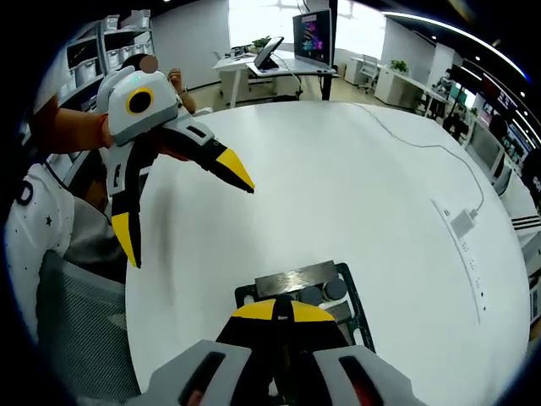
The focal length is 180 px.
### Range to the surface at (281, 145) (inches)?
13.5

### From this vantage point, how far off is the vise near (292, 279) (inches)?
6.1

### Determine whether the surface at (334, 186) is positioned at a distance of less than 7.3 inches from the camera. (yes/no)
no

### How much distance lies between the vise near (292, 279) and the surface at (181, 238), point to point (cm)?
16.9

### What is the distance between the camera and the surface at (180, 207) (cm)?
25.8

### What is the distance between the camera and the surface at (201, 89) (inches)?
116.4

